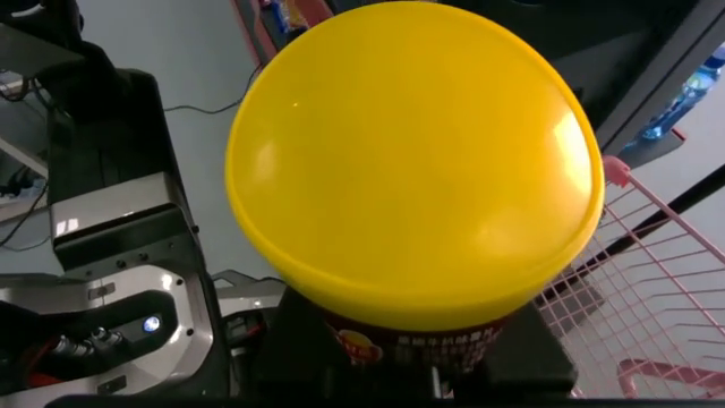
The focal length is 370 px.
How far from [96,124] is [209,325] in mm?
300

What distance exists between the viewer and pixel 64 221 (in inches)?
15.07

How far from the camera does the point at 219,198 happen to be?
1.387 m

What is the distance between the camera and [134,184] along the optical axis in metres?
0.417

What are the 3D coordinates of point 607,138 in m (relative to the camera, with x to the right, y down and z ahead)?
(0.321, -0.085, 0.480)

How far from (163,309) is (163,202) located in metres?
0.114

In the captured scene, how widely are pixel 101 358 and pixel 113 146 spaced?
9.66 inches

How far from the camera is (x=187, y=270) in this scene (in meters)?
0.393

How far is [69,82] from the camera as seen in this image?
41.9 cm

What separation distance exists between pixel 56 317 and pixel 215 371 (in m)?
0.141

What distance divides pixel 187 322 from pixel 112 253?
0.384 feet

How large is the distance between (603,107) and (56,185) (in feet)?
2.051

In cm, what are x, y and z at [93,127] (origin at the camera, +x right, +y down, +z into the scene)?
(-33.2, -9.6, 46.0)

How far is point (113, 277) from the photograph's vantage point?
0.377 m

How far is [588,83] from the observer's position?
392mm

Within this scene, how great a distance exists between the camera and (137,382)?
33.7 cm

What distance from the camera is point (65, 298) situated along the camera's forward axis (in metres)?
0.333

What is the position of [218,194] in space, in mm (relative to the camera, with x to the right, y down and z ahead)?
(-533, -37, 1395)
